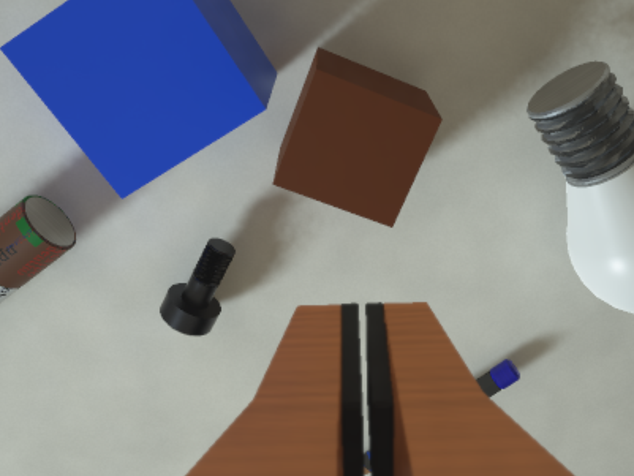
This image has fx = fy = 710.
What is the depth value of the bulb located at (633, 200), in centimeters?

19.2

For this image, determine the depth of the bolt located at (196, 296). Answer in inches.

9.3

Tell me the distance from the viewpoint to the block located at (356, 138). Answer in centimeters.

19.2

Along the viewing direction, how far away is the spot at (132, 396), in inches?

10.6

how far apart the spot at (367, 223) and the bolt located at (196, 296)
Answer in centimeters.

6.2

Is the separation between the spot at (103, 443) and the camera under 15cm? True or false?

false

